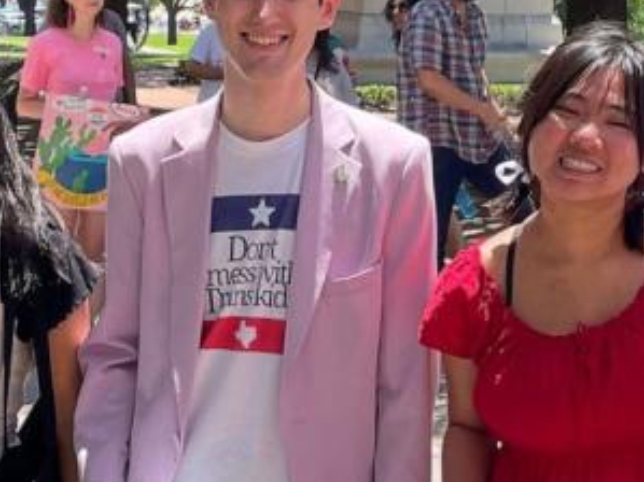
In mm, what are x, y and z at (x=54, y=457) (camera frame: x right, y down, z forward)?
(-454, 368, 3282)

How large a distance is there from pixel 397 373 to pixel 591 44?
63 cm

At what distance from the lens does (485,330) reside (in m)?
3.07

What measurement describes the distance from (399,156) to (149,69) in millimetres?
38745

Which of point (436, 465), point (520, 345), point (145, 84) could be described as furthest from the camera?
point (145, 84)

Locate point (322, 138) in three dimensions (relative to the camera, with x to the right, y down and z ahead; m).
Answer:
(0.00, -0.17, 3.25)

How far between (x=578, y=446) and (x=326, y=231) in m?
0.55

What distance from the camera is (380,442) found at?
3.22 meters

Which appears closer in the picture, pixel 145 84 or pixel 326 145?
pixel 326 145

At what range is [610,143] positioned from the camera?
3018mm

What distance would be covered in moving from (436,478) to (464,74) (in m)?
2.74

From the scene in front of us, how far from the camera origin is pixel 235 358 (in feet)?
10.5

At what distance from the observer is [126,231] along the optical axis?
130 inches

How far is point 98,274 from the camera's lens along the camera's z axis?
11.5ft

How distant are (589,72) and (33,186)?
3.33ft

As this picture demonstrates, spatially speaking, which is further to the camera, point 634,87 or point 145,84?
point 145,84

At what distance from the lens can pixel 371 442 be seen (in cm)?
322

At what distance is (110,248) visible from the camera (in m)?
3.29

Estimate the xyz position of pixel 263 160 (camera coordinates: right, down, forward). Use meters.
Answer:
(-0.10, -0.14, 3.28)

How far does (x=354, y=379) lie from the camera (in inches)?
125

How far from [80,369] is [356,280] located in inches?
20.9

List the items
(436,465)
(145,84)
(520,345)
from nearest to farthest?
1. (520,345)
2. (436,465)
3. (145,84)
